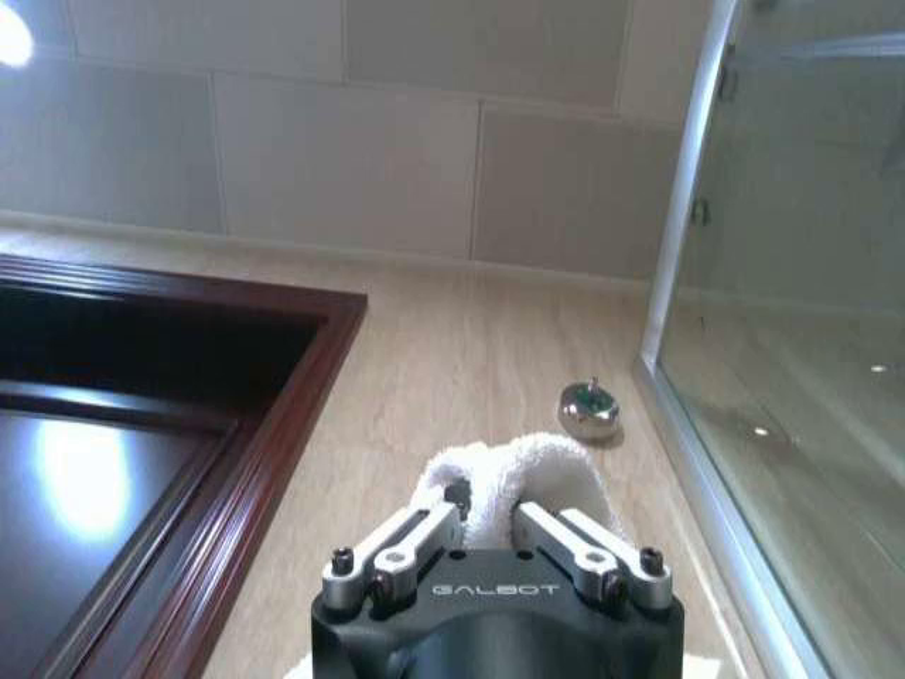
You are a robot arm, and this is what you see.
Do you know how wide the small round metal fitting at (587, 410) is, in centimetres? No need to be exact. 9 cm
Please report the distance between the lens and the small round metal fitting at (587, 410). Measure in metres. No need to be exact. 0.67 m
